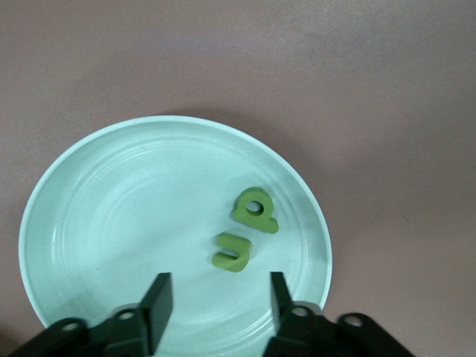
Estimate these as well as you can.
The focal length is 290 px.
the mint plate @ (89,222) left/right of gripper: Left
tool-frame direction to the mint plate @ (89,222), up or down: Up
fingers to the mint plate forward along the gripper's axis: 3.9 centimetres
